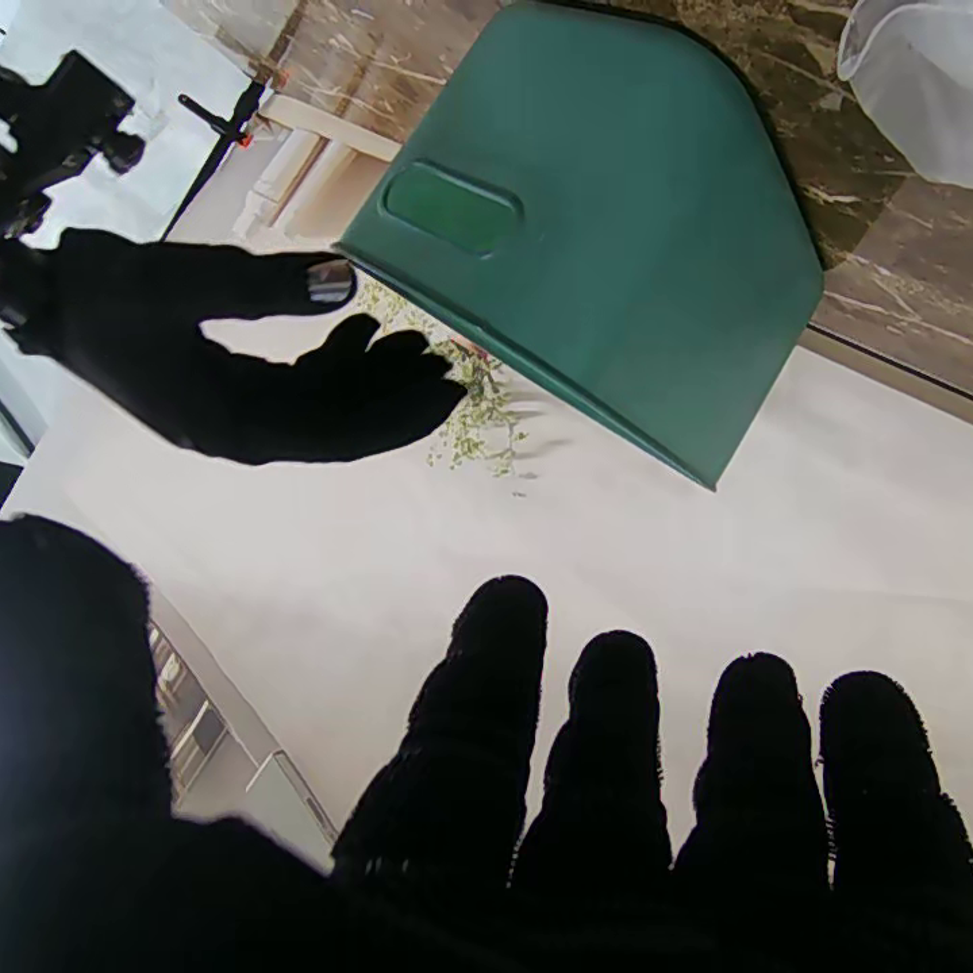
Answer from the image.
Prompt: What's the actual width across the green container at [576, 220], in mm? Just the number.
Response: 148

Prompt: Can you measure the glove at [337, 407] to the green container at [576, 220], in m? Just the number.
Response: 0.123

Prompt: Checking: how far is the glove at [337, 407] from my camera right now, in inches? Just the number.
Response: 12.2

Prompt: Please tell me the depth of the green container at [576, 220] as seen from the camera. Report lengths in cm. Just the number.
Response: 28.5

